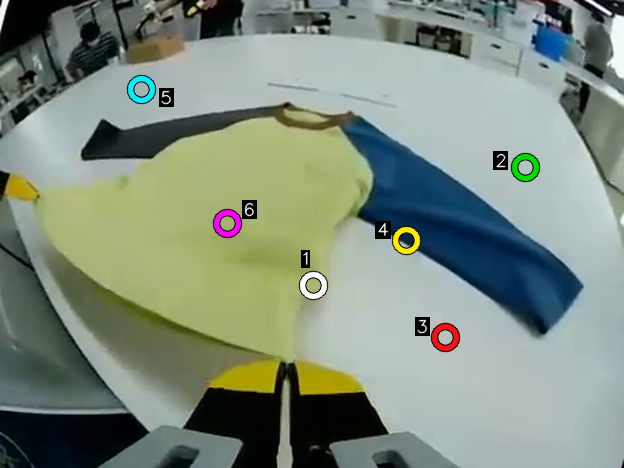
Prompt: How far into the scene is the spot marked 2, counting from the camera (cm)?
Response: That's 35.6 cm.

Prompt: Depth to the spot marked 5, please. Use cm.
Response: Somewhere near 68.9 cm.

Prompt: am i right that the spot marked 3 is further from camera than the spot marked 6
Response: No

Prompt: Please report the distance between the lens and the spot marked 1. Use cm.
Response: It's about 24.0 cm away.

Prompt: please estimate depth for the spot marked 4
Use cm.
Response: Somewhere near 27.3 cm.

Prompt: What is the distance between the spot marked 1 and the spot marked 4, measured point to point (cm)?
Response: Roughly 10.3 cm in a straight line.

